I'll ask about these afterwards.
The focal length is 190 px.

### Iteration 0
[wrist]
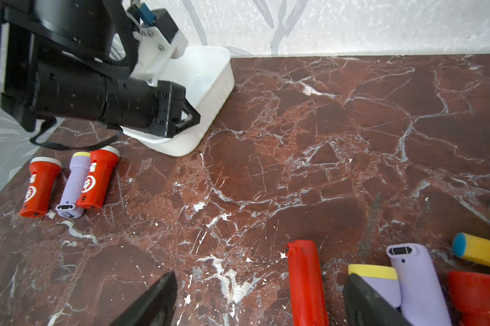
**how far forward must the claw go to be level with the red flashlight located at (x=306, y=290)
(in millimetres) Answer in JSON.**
{"result_mm": 69}


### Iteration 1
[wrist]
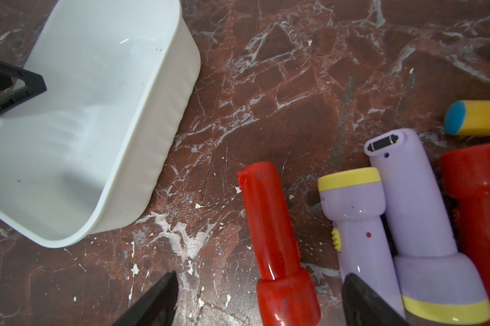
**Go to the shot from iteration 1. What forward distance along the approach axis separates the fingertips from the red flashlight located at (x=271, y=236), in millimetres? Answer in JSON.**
{"result_mm": 53}

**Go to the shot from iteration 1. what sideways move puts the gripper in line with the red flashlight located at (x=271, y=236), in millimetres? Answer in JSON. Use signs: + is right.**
{"right_mm": 10}

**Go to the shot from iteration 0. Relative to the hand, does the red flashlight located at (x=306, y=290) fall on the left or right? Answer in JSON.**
{"result": "right"}

